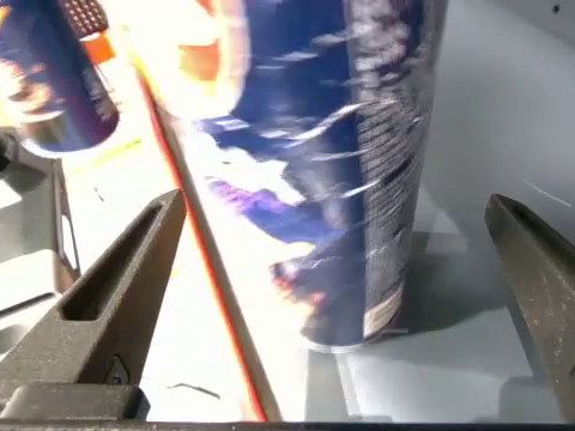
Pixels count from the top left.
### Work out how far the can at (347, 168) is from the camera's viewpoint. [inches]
3.6

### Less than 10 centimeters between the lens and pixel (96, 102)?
no

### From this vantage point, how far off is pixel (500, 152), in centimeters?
25.1

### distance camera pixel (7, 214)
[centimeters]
42.2

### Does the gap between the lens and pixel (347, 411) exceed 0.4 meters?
no

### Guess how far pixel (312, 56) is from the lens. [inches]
2.7

